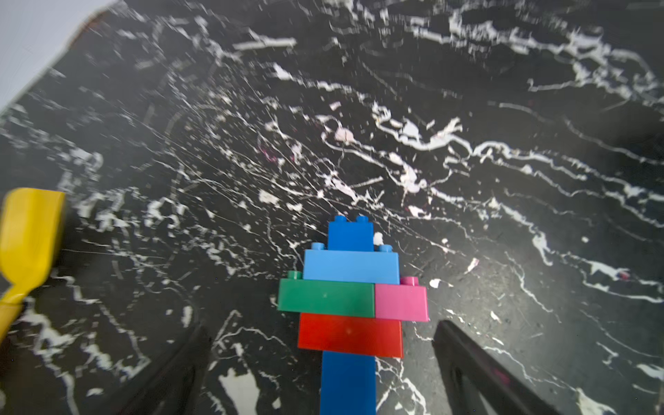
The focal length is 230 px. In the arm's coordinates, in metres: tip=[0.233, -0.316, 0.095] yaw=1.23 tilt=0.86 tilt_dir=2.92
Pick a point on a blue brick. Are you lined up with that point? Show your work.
Blue brick: at (349, 370)
Going straight down, the gripper lands at: (336, 323)
Error right in the picture ≈ 0.006 m
Error up in the picture ≈ -0.024 m
Picture right, in the arm's axes = (cos(yaw), sin(yaw)) = (cos(1.23), sin(1.23)) = (0.334, 0.942)
Picture up, in the arm's axes = (-sin(yaw), cos(yaw)) = (-0.942, 0.334)
Move = error right × picture right + error up × picture up = 0.006 × (0.334, 0.942) + (-0.024) × (-0.942, 0.334) = (0.025, -0.002) m
Target = tip + move = (0.233, -0.316) + (0.025, -0.002) = (0.258, -0.318) m
Length of the move = √(0.025² + (-0.002)²) = 0.025 m
Lined up (within 0.02 m)? 0.025 ≥ 0.02, so no
